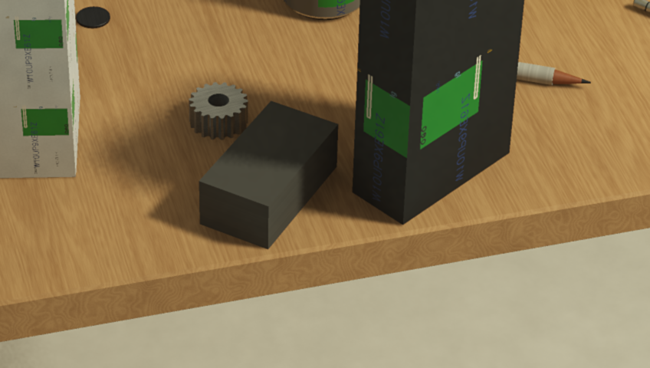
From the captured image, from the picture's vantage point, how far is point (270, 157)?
1.227 meters

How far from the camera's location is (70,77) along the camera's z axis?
1219 millimetres

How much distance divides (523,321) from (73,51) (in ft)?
4.073

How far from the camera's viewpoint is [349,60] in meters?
1.348

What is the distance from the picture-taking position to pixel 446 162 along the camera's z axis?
4.052 ft

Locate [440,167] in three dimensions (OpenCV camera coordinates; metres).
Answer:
(0.064, -0.009, 1.233)

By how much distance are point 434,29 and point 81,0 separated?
12.26 inches

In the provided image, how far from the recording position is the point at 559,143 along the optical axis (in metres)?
1.292

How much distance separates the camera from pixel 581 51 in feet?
4.463

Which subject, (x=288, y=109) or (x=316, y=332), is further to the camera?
(x=316, y=332)

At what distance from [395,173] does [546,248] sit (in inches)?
52.02

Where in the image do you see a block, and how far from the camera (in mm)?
[268, 174], 1216 mm

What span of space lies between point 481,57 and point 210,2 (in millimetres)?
243

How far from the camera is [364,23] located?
3.852 ft

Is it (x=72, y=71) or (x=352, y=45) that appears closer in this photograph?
(x=72, y=71)

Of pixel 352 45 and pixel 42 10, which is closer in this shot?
pixel 42 10

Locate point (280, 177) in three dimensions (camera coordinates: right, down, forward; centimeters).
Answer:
(-2.4, -0.4, 121.5)

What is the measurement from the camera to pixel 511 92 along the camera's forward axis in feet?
4.106
